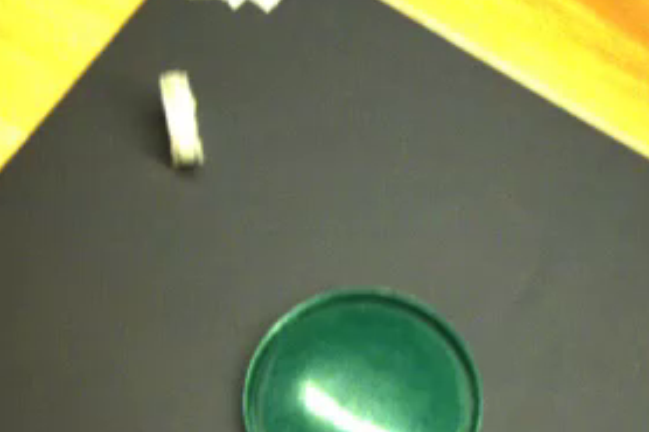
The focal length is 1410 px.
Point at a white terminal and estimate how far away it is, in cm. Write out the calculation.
Position in the image: (187, 117)
Edge pixels: (172, 70), (189, 166)
Apparent span = √((189 − 172)² + (166 − 70)²) = 97 px
True span ≈ 2.6 cm
Depth = focal length × true span / apparent span = 1410 × 2.6 / 97 = 37.8 cm
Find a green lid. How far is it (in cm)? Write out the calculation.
Position in the image: (360, 407)
Edge pixels: (241, 406), (482, 406)
Apparent span = 482 − 241 = 241 px
True span ≈ 6.7 cm
Depth = focal length × true span / apparent span = 1410 × 6.7 / 241 = 39.2 cm
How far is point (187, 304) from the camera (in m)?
0.399
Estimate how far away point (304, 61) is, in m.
0.424
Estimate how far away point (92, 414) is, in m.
0.388
